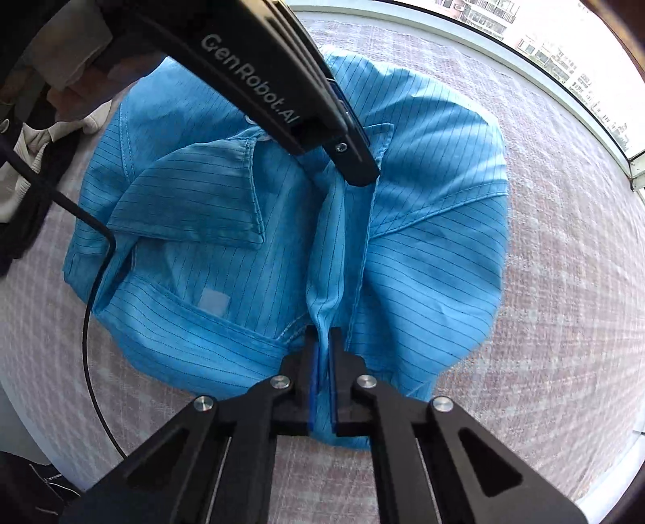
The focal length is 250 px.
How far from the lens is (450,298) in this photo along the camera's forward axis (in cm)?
11.1

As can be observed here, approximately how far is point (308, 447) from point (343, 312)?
85mm

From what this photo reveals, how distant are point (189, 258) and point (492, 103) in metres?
0.277

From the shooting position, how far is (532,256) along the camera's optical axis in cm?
13.3

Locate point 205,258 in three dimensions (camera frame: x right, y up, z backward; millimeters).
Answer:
(-62, 6, -122)

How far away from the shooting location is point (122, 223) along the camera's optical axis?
115 millimetres

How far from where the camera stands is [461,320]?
10.6cm

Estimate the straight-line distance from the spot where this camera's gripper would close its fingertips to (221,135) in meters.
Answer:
0.140

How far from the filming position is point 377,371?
114mm

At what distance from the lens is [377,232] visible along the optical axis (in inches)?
4.82

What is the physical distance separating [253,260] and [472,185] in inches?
4.98

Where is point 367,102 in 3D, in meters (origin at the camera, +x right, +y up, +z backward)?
(0.028, 0.103, -0.126)

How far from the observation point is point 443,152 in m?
0.116

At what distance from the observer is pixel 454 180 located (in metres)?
0.117

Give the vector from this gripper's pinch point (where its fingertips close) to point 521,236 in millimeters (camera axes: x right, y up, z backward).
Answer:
(141, 60, -6)

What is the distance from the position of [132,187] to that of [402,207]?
0.159 meters

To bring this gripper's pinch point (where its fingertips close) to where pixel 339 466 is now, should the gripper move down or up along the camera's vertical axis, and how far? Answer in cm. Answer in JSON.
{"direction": "down", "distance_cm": 8.2}

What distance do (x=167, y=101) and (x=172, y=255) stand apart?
118 mm

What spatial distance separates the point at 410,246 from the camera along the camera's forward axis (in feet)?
0.394

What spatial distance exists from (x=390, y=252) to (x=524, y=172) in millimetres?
151

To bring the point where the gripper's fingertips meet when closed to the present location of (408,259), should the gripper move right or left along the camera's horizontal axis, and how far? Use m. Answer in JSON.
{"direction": "right", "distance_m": 0.041}

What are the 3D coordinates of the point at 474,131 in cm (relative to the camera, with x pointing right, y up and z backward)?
(9.6, 8.8, -11.8)
